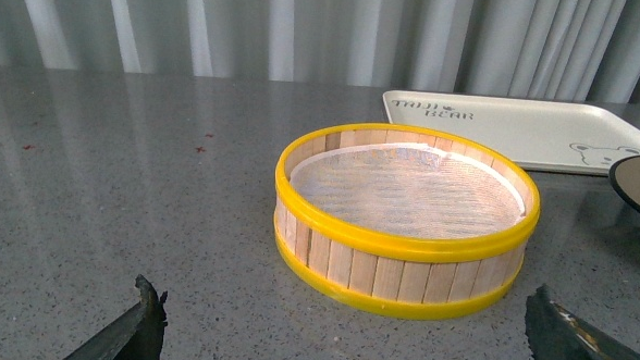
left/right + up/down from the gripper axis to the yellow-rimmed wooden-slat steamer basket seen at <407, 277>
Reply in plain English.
The alignment correction needed for the yellow-rimmed wooden-slat steamer basket seen at <407, 277> in the tool frame is 6.4 cm to the right and 11.4 cm down.

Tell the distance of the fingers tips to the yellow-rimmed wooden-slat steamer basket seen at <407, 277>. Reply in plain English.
Measured from the fingertips, the yellow-rimmed wooden-slat steamer basket seen at <407, 277> is 20.7 cm away.

